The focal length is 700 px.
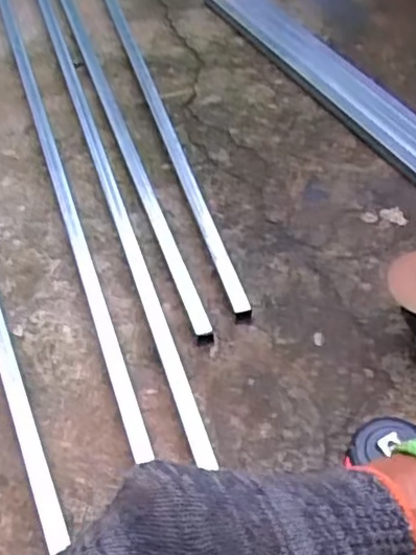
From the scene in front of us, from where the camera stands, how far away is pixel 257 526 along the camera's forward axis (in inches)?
8.81

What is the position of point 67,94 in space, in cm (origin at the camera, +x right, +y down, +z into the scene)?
(-21.2, -27.3, 108.8)

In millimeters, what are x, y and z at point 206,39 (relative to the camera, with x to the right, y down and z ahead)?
(-2, -391, 1203)

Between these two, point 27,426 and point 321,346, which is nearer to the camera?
point 27,426

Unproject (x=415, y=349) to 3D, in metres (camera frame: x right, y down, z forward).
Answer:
(0.218, 0.076, 0.725)

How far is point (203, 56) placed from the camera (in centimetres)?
117.0

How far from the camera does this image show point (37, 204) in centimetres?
93.4

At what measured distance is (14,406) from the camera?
2.204 ft

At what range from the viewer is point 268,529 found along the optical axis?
224 millimetres

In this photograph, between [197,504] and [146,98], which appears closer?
[197,504]

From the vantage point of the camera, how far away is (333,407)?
0.709 m

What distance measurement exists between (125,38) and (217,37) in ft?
0.500

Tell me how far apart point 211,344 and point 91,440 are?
6.62 inches

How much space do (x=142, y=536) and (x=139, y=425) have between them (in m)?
0.486

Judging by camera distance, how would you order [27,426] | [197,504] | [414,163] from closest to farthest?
[197,504], [27,426], [414,163]

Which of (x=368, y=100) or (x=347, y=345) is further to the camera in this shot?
(x=368, y=100)

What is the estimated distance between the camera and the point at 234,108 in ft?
3.508

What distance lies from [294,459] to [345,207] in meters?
0.374

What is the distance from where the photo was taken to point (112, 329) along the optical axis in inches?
30.07

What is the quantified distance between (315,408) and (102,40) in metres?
0.770

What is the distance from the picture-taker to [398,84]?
106.4 cm

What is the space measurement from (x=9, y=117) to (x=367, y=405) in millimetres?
677

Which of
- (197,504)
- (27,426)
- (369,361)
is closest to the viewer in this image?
(197,504)
